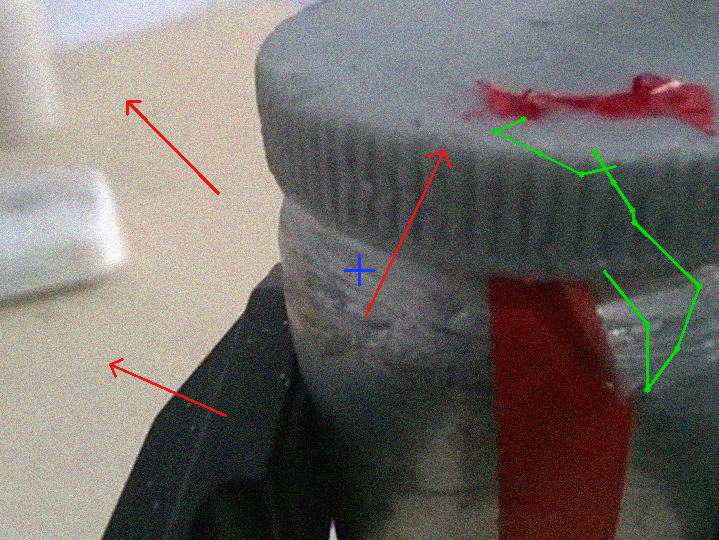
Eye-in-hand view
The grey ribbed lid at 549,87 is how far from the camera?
I'd estimate 6 centimetres.
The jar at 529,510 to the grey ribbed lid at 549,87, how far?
About 4 centimetres apart.
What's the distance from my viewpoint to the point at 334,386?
Approximately 6 centimetres.
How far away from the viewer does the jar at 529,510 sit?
Estimated at 6 centimetres.
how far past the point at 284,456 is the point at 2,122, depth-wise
Just about 44 centimetres.
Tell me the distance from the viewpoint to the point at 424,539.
It's about 7 centimetres away.
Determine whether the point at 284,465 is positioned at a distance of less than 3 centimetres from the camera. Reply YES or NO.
NO
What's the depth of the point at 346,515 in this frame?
Around 7 centimetres.
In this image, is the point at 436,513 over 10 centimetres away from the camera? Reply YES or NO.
NO
